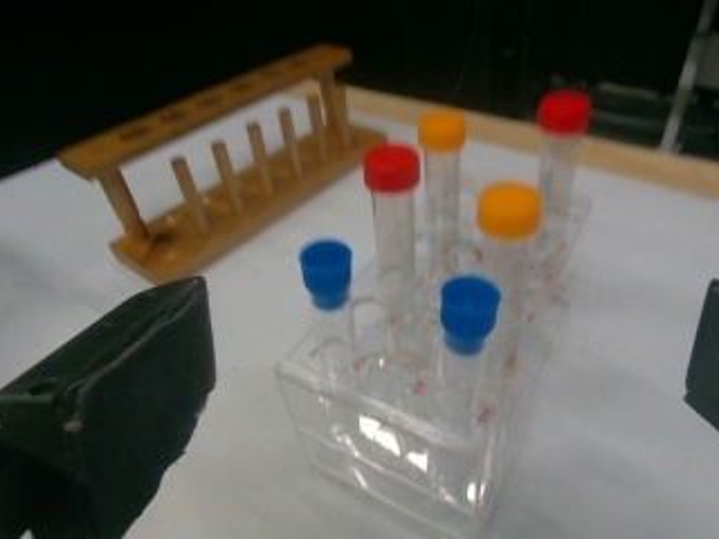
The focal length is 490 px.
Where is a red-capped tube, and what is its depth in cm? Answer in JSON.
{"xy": [394, 171], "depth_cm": 17.2}
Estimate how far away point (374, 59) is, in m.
1.623
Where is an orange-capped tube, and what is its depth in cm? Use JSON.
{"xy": [508, 214], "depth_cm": 15.7}
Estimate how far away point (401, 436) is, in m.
0.164
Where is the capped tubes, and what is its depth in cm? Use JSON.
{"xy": [452, 225], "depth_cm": 24.2}
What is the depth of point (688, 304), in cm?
28.5
